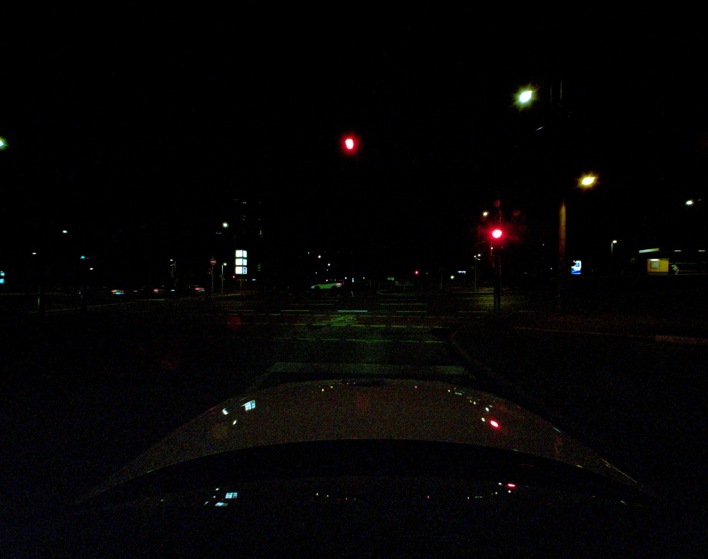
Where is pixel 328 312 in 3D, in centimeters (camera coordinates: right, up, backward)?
(-147, -166, -1292)

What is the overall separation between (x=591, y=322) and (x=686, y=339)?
8.35ft

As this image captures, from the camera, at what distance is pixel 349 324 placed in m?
9.31

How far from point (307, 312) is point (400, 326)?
5.43 metres

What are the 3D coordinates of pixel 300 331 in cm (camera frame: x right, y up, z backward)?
(-177, -159, -800)

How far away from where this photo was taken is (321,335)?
7.54 m

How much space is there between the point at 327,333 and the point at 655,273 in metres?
43.7

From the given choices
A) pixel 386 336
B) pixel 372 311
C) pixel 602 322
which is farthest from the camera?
pixel 372 311

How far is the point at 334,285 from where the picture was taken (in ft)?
132

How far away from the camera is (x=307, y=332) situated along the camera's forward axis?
26.4ft

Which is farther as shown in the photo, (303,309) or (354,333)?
(303,309)

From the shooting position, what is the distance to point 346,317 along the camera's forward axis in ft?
35.9

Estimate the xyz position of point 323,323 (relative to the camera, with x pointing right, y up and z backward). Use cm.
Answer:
(-125, -161, -944)

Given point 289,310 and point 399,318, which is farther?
point 289,310

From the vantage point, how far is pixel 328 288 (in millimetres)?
40293

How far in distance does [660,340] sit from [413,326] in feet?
18.8

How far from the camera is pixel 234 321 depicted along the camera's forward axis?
9924 millimetres

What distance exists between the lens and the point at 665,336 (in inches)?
239

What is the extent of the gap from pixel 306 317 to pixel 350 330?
11.3 ft

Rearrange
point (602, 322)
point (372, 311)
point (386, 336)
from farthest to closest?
point (372, 311) → point (602, 322) → point (386, 336)

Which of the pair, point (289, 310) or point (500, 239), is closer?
point (500, 239)

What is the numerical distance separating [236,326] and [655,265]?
45838mm

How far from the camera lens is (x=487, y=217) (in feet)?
161
